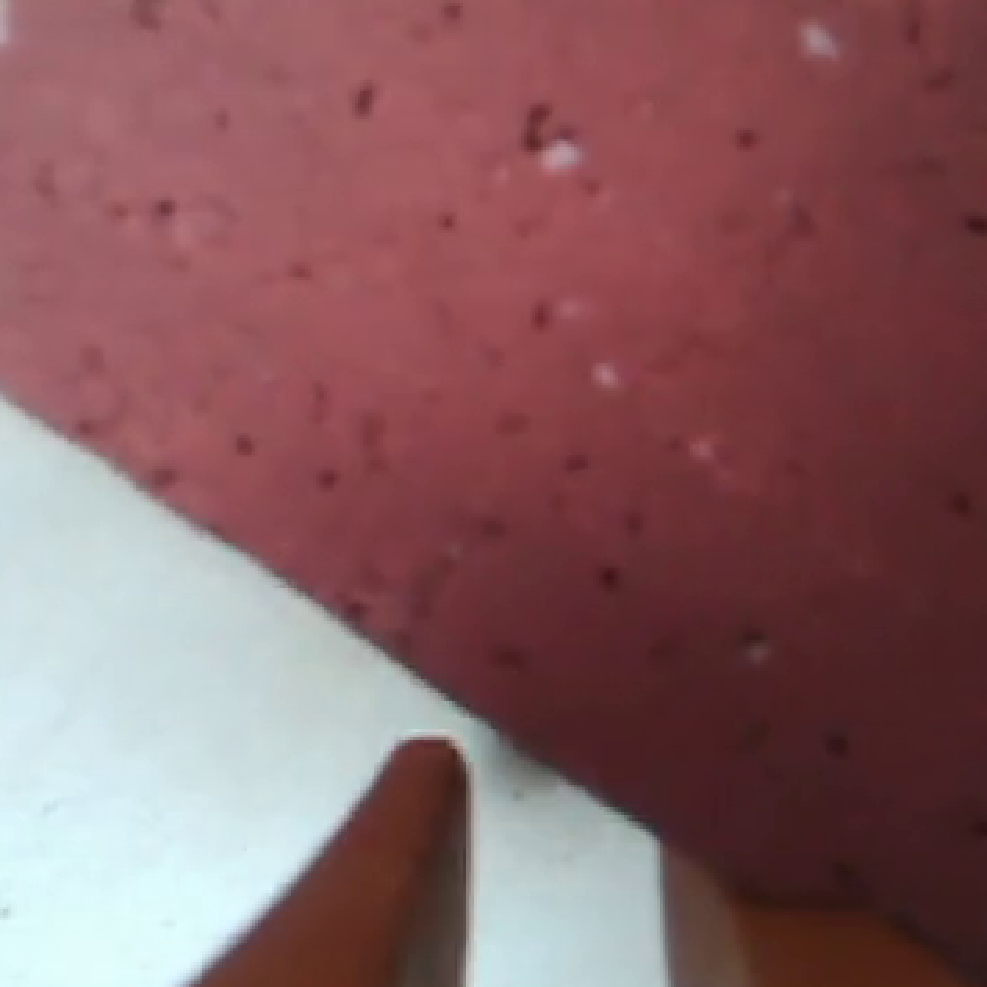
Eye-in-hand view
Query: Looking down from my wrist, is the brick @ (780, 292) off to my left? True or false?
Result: false
